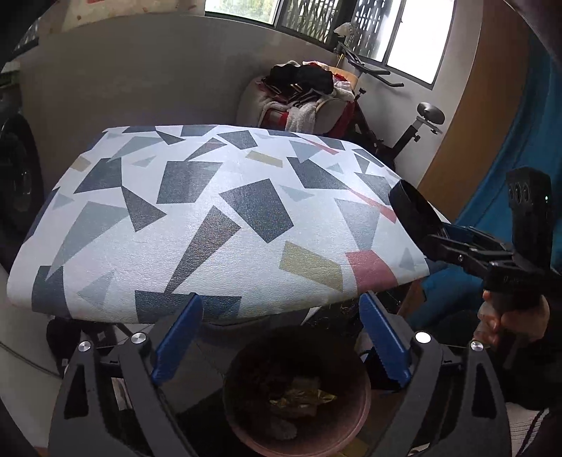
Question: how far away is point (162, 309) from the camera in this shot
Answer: 191 millimetres

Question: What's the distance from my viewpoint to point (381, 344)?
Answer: 81 millimetres

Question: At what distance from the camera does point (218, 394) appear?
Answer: 491 millimetres

